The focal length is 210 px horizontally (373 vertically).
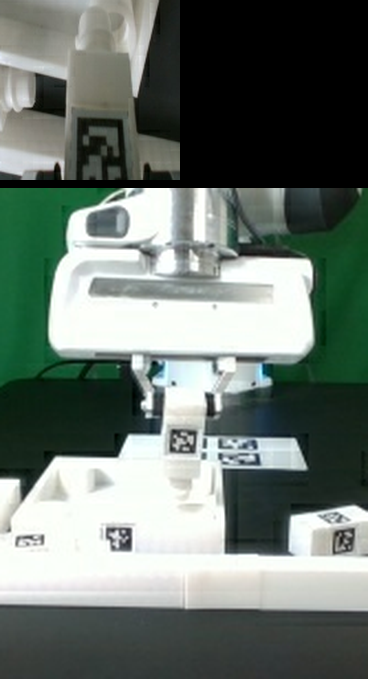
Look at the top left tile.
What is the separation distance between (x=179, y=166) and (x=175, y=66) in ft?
0.197

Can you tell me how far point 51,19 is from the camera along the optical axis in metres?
0.169

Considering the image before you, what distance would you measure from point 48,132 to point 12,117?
0.036 meters

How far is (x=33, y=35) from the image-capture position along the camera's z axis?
0.543 feet

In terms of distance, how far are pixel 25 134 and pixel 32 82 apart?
0.034 meters

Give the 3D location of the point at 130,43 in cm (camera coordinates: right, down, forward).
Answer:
(2.8, -1.9, 14.6)

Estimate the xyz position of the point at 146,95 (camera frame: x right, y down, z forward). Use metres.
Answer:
(0.054, 0.003, 0.203)

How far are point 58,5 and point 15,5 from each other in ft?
0.116

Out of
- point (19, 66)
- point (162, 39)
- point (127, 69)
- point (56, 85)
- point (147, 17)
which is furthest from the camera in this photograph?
point (56, 85)

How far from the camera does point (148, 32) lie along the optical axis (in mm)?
139

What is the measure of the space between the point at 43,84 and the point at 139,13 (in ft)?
0.333

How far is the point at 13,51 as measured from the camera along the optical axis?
0.156 metres

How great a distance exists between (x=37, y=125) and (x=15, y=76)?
0.139 ft

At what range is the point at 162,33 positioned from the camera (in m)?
0.176

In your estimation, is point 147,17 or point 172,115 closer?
point 147,17

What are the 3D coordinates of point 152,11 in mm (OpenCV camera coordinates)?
(40, -29, 134)

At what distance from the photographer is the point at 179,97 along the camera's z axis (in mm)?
202

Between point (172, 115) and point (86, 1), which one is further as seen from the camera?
point (172, 115)

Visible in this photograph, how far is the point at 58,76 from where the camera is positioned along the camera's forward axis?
15.8 centimetres

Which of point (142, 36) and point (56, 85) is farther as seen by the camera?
point (56, 85)

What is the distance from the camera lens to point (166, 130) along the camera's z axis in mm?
219

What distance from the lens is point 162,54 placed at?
7.26 inches

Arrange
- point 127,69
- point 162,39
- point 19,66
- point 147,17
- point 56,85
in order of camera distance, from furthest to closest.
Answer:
1. point 56,85
2. point 162,39
3. point 19,66
4. point 147,17
5. point 127,69
